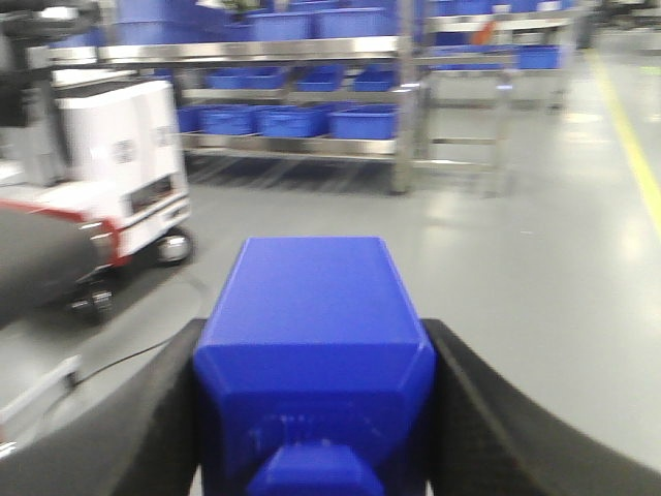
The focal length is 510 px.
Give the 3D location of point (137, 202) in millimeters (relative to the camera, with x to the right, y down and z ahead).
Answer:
(-750, -96, 2099)

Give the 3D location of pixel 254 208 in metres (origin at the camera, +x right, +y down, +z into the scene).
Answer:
(-0.396, -0.103, 3.048)

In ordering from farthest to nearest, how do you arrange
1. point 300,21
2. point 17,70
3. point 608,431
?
point 300,21 → point 17,70 → point 608,431

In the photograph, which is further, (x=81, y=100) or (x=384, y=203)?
(x=384, y=203)

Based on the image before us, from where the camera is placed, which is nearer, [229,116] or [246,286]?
[246,286]

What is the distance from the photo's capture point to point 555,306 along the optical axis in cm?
191.5

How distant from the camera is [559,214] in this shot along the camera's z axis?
2687 millimetres

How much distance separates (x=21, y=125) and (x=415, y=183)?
223.9cm

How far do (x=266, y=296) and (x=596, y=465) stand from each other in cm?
7.0

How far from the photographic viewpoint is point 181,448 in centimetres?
9.0

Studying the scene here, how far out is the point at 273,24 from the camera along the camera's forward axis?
9.656 feet

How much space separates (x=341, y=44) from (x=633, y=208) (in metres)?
1.773

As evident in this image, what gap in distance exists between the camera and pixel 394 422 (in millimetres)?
92

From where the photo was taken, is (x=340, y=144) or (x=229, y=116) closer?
(x=340, y=144)

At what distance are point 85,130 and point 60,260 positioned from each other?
1.218m

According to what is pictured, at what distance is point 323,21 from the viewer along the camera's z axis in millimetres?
2837

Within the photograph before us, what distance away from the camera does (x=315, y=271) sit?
129 millimetres

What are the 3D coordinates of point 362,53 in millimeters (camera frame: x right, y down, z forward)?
(225, -940, 2795)

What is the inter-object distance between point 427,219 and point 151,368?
269.4cm

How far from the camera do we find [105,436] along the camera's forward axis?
74mm

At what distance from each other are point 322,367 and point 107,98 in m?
2.001

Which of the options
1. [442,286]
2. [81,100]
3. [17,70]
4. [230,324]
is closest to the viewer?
[230,324]

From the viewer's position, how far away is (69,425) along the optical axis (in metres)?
0.081
